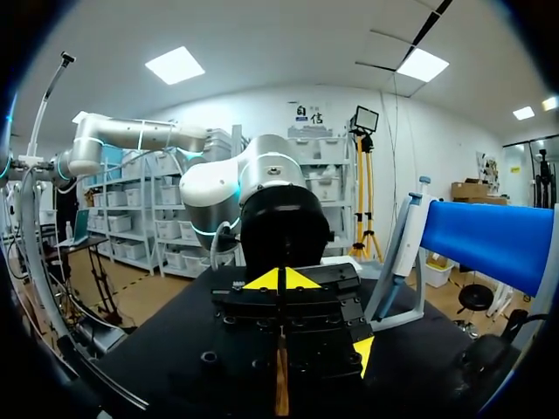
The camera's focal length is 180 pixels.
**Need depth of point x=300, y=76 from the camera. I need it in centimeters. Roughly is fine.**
205

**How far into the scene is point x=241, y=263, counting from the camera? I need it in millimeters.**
1863

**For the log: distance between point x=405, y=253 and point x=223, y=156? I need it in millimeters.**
2044

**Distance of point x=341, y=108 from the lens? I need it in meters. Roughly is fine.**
2.24

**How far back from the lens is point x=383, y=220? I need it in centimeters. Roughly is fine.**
226

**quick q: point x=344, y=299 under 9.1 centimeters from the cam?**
no

